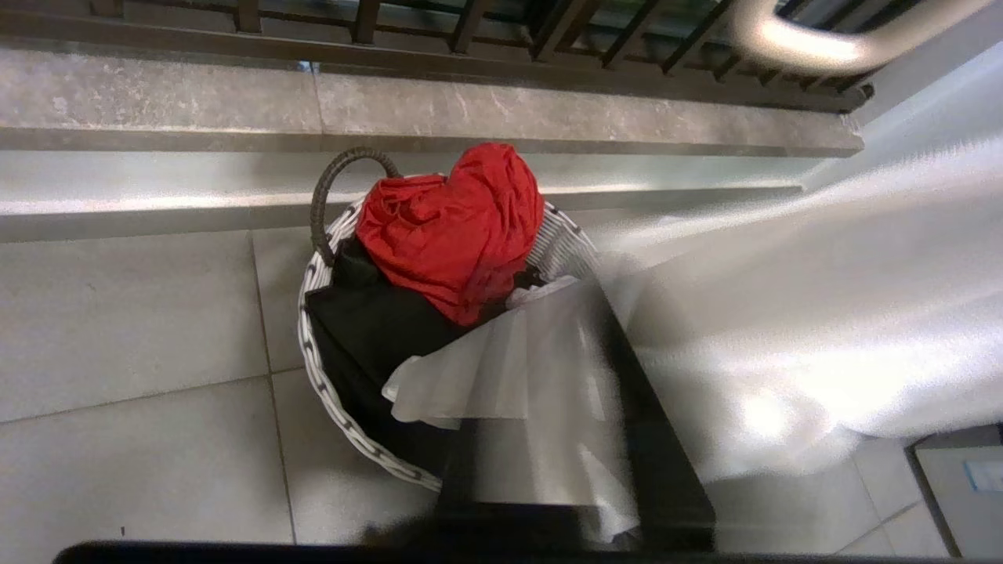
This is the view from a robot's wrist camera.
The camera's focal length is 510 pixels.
The distance from the camera to the black garment at pixel x=378, y=323 is 49.6 cm.
The camera is separated from the laundry basket at pixel x=562, y=255 by 65.1 cm.
Width-wise, the red cloth at pixel x=447, y=229 comes in at 19.9 cm.
